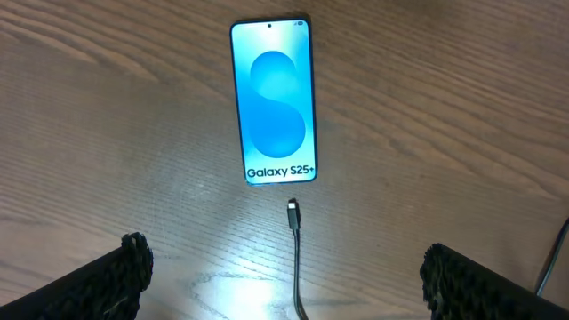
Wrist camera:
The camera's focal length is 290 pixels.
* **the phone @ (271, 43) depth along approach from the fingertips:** 21.5 cm
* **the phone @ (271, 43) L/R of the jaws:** left
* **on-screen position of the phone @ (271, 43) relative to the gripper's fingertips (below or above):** above
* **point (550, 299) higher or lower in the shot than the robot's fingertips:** lower
